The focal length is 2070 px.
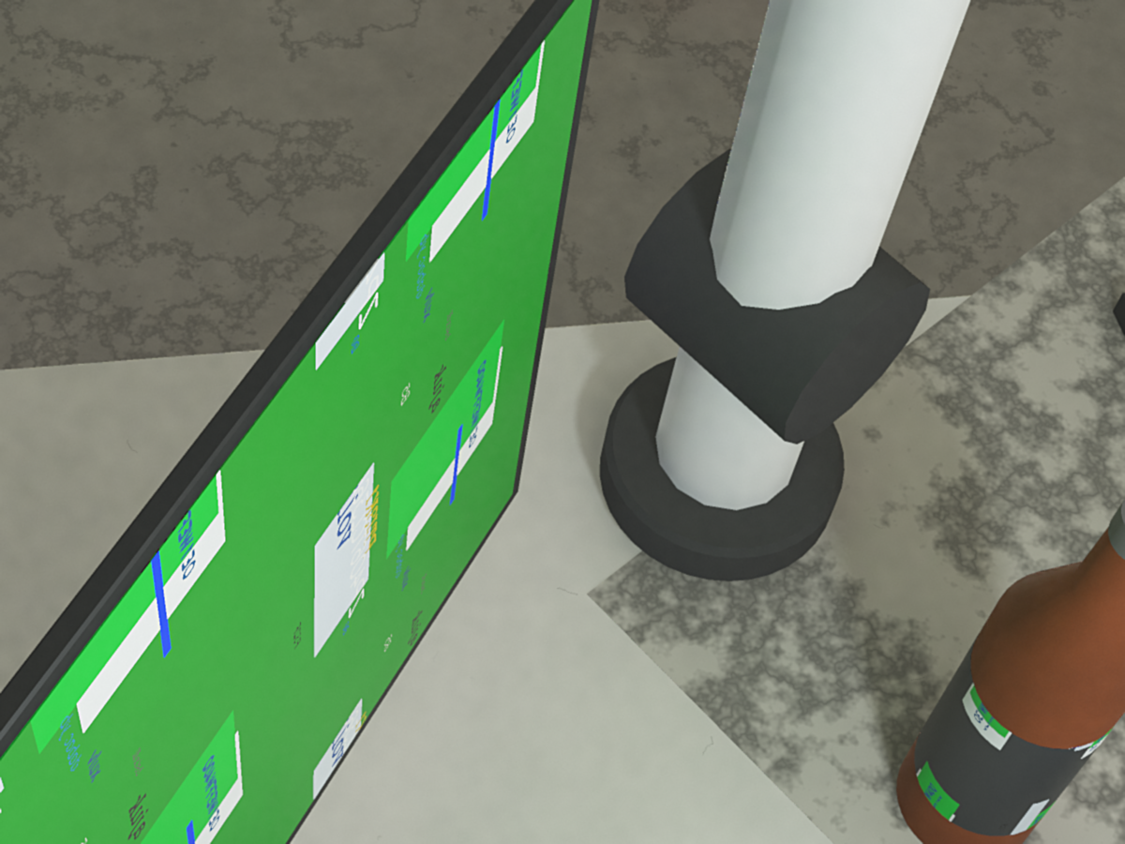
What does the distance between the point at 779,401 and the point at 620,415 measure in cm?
18.9

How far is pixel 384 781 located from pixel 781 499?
0.272 meters

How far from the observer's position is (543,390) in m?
1.233

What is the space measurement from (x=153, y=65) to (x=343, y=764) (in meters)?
1.547

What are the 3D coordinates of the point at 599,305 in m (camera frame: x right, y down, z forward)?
(0.042, -0.132, 2.343)

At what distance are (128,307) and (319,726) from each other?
1484 mm

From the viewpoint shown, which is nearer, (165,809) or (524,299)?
(165,809)

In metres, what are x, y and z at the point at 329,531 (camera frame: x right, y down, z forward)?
(-0.083, 0.039, 0.736)

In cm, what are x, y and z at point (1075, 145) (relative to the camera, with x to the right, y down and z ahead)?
(63.1, -33.9, 254.8)

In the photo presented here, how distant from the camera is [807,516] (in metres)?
1.163

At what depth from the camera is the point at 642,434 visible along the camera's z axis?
3.874ft

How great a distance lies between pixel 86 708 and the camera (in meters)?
0.585

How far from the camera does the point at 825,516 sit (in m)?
1.167

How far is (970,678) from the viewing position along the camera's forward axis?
98.9cm

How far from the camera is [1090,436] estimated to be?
1.255m

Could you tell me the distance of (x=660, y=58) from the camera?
8.385 ft

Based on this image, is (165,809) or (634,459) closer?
(165,809)

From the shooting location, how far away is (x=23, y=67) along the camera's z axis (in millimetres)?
2444

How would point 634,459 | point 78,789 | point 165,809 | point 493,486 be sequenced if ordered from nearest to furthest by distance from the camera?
point 78,789, point 165,809, point 493,486, point 634,459

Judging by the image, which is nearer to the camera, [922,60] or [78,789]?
[78,789]

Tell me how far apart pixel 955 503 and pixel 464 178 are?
60.8 centimetres

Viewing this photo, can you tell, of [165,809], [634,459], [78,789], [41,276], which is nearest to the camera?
[78,789]

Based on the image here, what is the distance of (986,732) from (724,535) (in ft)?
0.702
